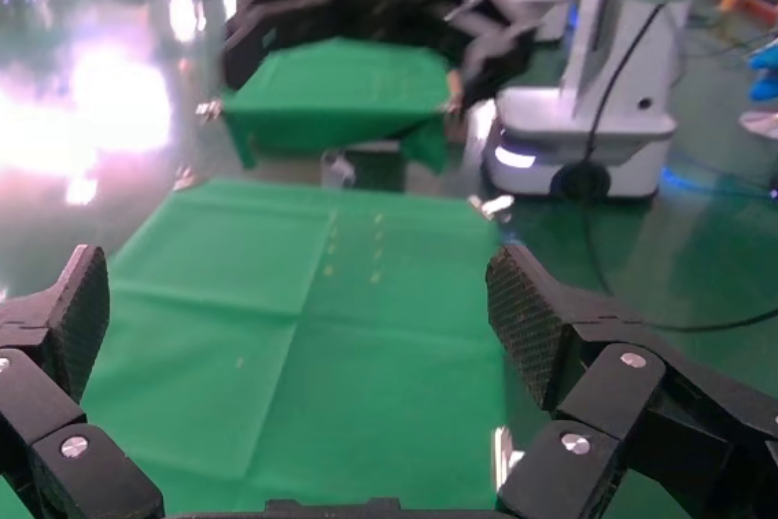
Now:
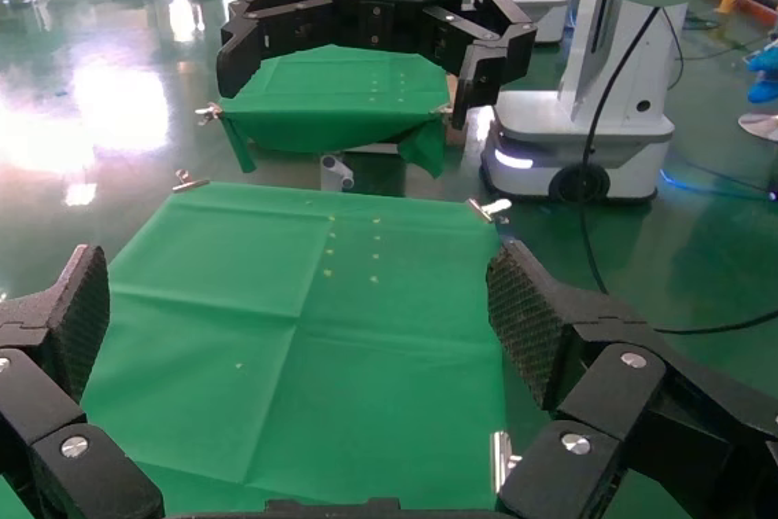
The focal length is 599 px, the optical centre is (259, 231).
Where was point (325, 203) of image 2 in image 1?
[327, 201]
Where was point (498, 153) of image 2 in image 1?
[499, 150]
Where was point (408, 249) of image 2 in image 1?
[409, 246]
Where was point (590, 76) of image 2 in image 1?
[592, 73]
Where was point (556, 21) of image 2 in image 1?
[557, 19]
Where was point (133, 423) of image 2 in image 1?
[134, 420]
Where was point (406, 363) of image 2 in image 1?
[407, 360]
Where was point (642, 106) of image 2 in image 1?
[644, 104]
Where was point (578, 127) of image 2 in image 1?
[579, 124]
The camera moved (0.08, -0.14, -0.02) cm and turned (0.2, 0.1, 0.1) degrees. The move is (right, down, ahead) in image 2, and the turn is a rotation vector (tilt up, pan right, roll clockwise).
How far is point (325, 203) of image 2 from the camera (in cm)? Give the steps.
Same point in image 1: (327, 201)
Lens distortion: small
Corrected for the turn = (327, 201) rotated by (-0.2, -0.1, -0.1) degrees = (326, 203)
Shift in x = 326 − 325 = 1 px, too small to triangulate
Estimated depth ≈ 113.5 cm
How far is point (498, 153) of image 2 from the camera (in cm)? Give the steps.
Same point in image 1: (499, 150)
Lens distortion: small
Corrected for the turn = (499, 150) rotated by (-0.2, -0.1, -0.1) degrees = (498, 152)
Shift in y = 152 − 153 = -1 px, too small to triangulate
Estimated depth ≈ 184.3 cm
